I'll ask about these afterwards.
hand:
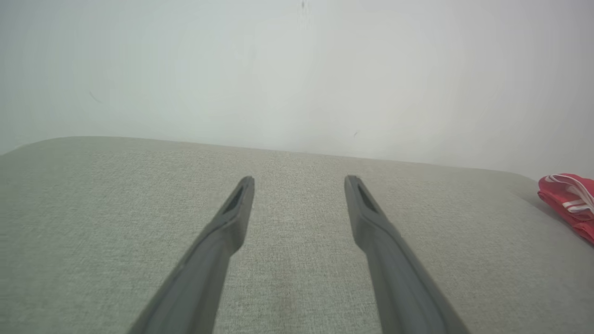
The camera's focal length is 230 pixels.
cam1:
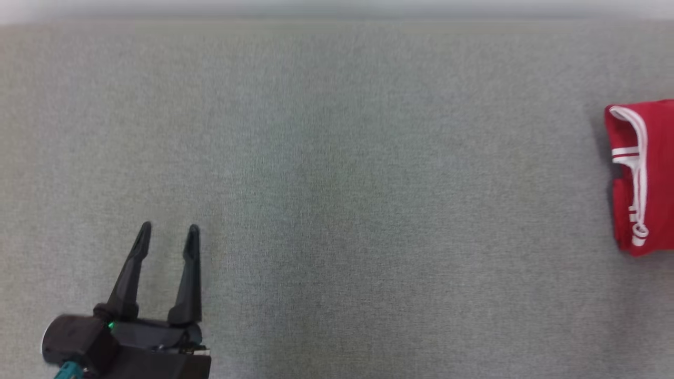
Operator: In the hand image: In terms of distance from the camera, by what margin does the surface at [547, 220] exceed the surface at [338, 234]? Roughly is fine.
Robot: I'd say 11 cm.
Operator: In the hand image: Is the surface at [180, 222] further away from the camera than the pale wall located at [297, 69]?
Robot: no
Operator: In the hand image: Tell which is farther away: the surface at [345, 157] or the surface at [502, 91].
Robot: Looks like the surface at [502, 91].
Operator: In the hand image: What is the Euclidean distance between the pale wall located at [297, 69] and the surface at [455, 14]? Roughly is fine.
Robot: Close to 36 cm.
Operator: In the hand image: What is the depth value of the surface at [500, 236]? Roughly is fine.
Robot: Looks like 28 cm.
